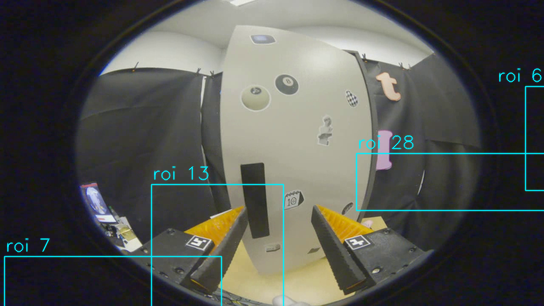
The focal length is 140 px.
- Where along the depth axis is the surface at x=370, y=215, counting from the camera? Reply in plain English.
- Measured from the camera, the surface at x=370, y=215 is 36.7 inches away.
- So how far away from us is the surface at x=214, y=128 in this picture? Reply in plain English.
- The range from the camera to the surface at x=214, y=128 is 39.4 inches.
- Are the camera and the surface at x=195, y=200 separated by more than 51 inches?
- no
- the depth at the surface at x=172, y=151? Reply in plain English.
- The camera sees the surface at x=172, y=151 at a depth of 33.8 inches.
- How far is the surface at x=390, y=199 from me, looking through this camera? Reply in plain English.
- The surface at x=390, y=199 lies at roughly 32.9 inches from the camera.
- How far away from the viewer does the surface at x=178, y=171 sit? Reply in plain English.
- The surface at x=178, y=171 lies at roughly 34.9 inches from the camera.
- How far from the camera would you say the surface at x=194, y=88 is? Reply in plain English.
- The image puts the surface at x=194, y=88 at a depth of 36.5 inches.
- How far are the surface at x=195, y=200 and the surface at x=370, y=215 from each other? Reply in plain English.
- The distance of the surface at x=195, y=200 from the surface at x=370, y=215 is about 59.4 inches.
